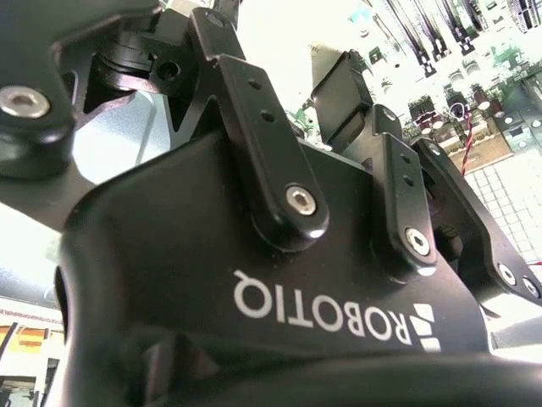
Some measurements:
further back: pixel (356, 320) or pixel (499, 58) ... Pixel (499, 58)
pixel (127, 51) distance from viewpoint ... 4.4 inches
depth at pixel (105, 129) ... 7.2 inches
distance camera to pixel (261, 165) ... 3.0 inches
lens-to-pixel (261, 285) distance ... 2.6 inches
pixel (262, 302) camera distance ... 2.6 inches
